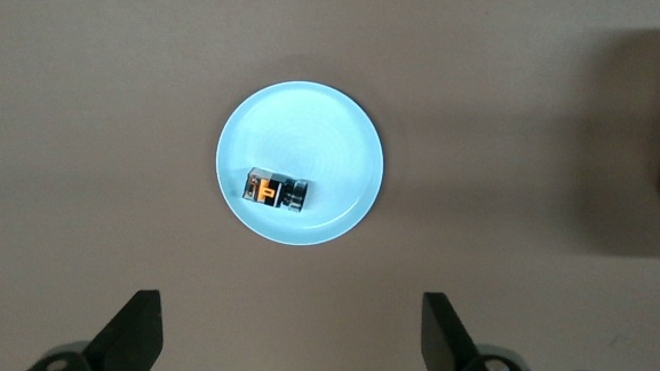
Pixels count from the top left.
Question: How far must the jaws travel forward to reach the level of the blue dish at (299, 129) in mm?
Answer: 342

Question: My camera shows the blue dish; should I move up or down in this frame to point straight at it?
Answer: up

